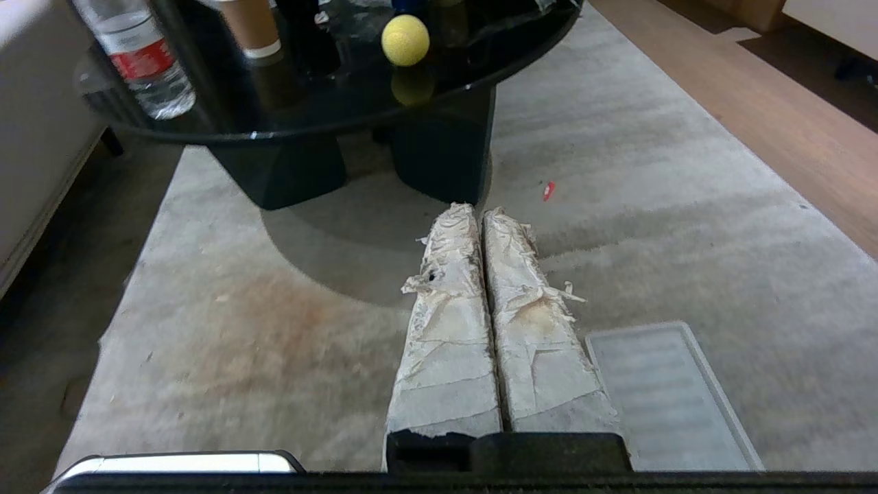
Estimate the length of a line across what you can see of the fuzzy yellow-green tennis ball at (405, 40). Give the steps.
Physical size ≈ 6.5 cm
Edges: (381, 40), (429, 40)
Size in the image = 429 − 381 = 48 px
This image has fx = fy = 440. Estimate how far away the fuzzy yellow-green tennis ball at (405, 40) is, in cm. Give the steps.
Depth = focal length × physical size ÷ size in the image = 440 × 6.5 ÷ 48 = 59.6 cm
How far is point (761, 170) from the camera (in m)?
1.019
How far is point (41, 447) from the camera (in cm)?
75.9
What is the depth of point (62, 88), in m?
1.055
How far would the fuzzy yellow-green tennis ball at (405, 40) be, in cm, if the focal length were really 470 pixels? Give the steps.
Depth = focal length × physical size ÷ size in the image = 470 × 6.5 ÷ 48 = 63.6 cm
